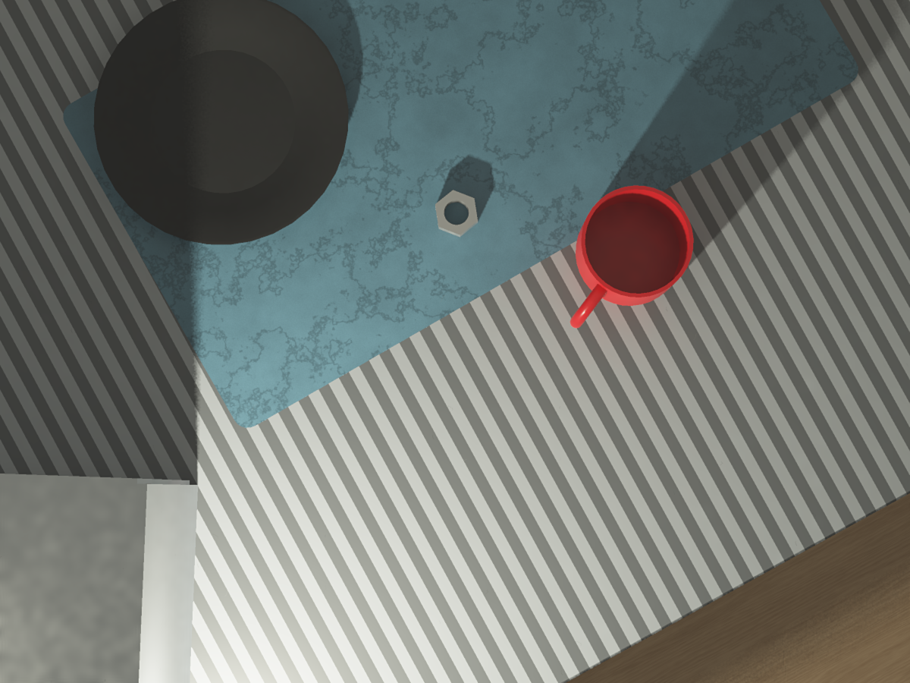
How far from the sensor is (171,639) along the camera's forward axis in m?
1.941

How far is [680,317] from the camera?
210.9 cm

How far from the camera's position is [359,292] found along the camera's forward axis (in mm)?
2109

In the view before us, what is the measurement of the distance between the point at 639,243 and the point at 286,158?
0.971ft

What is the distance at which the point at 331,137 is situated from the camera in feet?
6.882

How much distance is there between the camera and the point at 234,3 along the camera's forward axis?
82.74 inches

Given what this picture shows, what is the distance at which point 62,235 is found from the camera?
2112 millimetres

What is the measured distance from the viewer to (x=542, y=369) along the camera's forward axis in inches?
82.91

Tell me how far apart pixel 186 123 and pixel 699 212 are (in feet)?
1.395

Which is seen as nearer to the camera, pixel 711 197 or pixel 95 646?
pixel 95 646

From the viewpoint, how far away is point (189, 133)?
2.112 metres

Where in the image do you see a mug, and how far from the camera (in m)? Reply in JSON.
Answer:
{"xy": [632, 248], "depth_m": 2.107}

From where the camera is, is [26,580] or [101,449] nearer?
[26,580]

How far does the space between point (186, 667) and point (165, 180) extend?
1.289ft

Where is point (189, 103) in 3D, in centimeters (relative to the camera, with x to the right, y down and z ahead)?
(-21.7, -19.4, 211.4)

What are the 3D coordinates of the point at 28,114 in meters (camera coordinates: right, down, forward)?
(-0.349, -0.186, 2.117)

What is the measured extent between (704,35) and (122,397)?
1.835ft
